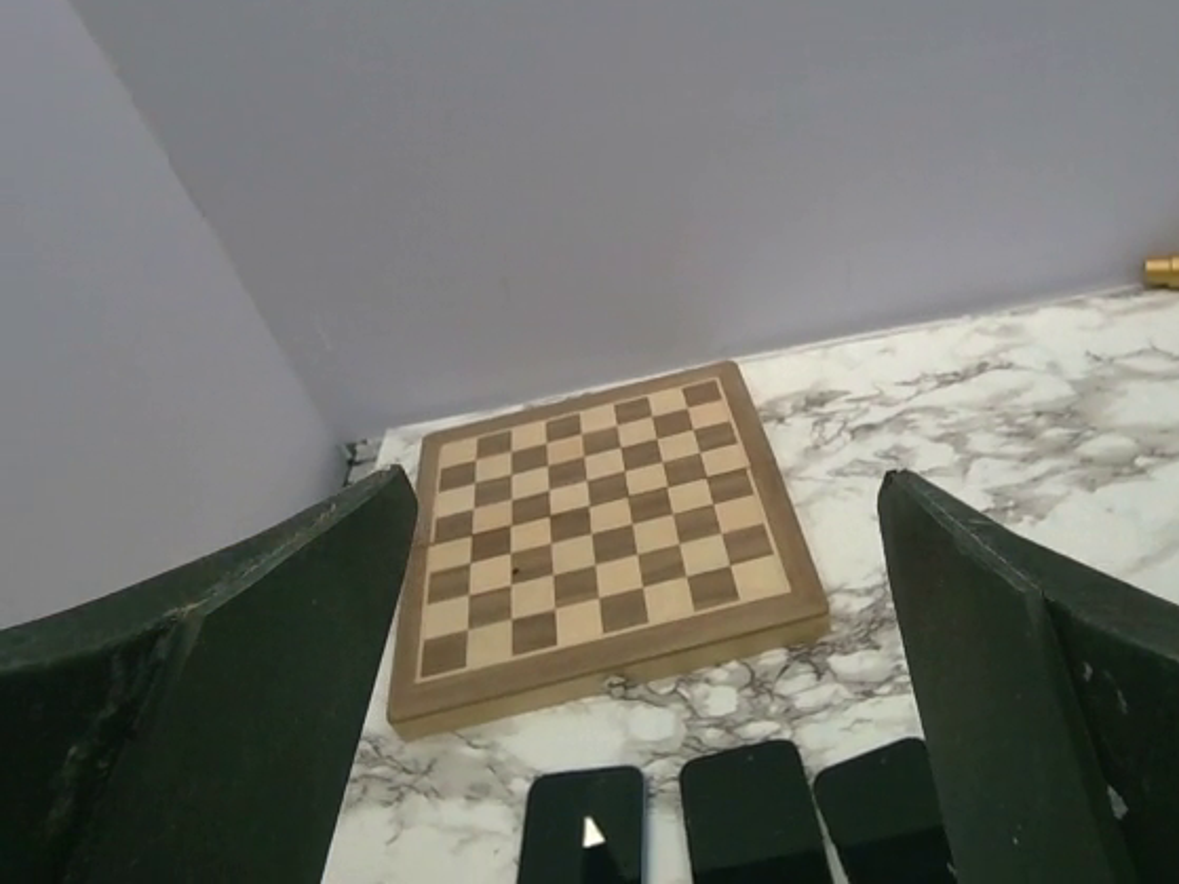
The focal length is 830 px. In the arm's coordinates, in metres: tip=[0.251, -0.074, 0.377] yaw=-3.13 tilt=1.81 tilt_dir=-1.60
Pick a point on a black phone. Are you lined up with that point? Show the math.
Black phone: pixel (583, 815)
Going straight down, the gripper lands: below the image
Gap right in the image ≈ -0.111 m
Gap up in the image ≈ 0.120 m
Image right, in the arm's axes = (cos(yaw), sin(yaw)) = (cos(-3.13), sin(-3.13)) = (-1.000, -0.012)
Image up, in the arm's axes = (-sin(yaw), cos(yaw)) = (0.012, -1.000)
Move = gap right × image right + gap up × image up = -0.111 × (-1.000, -0.012) + 0.120 × (0.012, -1.000) = (0.112, -0.119) m
Target = tip + move = (0.251, -0.074) + (0.112, -0.119) = (0.363, -0.193) m
Distance to move = √(0.112² + (-0.119)²) = 0.163 m
Lined up (within 0.02 m)? 0.163 ≥ 0.02, so no
